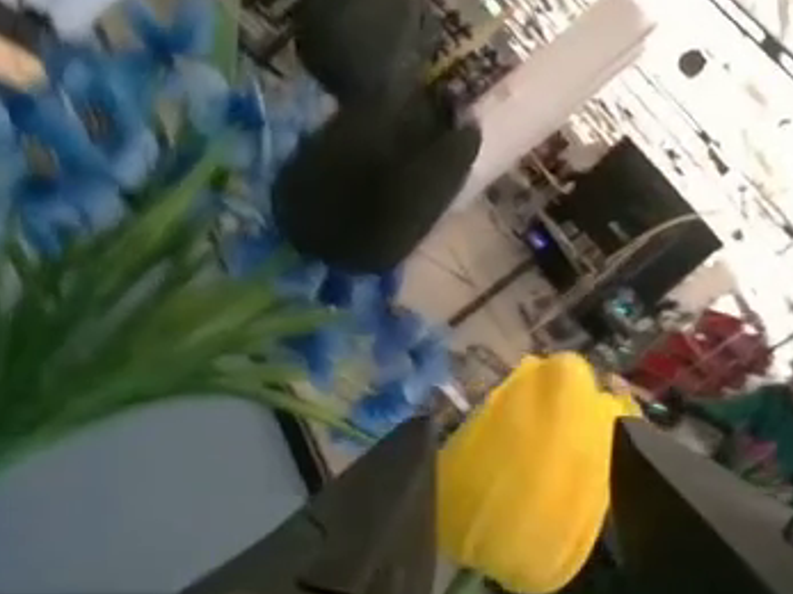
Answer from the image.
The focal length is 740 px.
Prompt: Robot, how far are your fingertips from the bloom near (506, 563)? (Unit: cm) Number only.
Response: 2.6

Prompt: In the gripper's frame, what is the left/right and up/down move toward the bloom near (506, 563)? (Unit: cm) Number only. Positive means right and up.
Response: -0.3, -2.5

